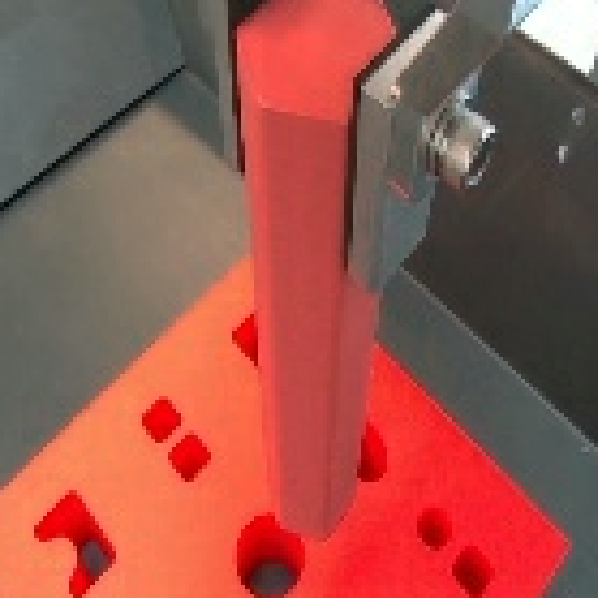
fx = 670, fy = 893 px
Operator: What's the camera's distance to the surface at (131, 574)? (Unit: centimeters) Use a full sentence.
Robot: The surface at (131, 574) appears at a camera distance of 33.2cm.
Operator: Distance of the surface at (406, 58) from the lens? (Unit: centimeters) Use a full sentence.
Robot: The distance between the lens and the surface at (406, 58) is 12.0cm.
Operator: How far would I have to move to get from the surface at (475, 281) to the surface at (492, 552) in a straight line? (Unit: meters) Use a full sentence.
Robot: The distance from the surface at (475, 281) to the surface at (492, 552) is 0.146m.
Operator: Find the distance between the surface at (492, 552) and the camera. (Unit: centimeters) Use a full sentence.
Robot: The depth of the surface at (492, 552) is 34.3cm.
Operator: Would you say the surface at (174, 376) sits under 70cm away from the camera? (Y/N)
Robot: Y.
